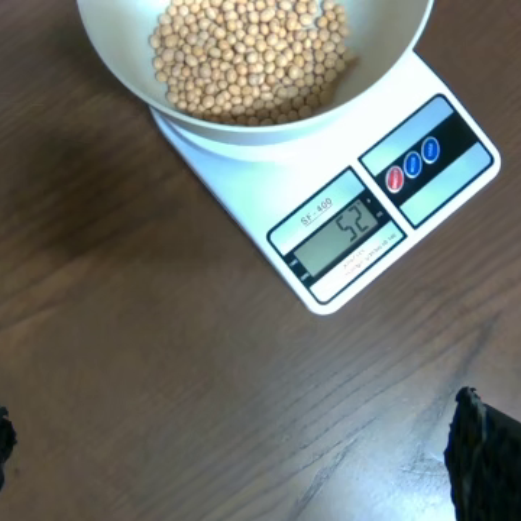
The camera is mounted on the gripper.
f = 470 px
Compute the displacement from the fingertips to the white bowl near (388, 42) in the end-effector frame.
Right: 3 inches; up: 3 inches; forward: 7 inches.
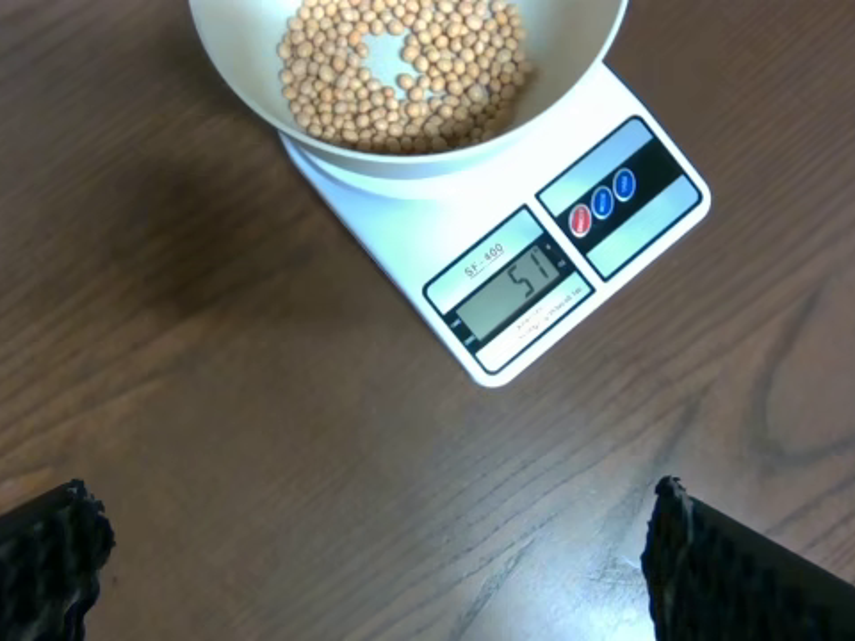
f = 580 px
Compute the displacement from the fingertips to the white bowl near (246, 27) in the end-effector frame.
Left: 2 inches; up: 3 inches; forward: 9 inches.
